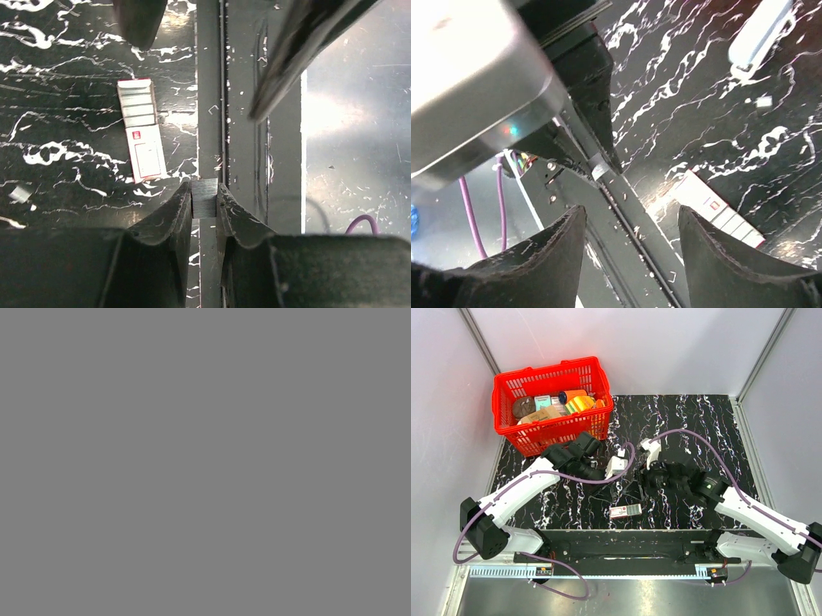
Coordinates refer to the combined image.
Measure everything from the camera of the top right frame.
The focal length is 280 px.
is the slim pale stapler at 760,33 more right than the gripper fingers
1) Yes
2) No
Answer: 1
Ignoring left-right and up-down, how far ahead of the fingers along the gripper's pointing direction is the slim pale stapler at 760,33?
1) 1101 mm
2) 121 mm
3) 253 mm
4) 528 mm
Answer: 3
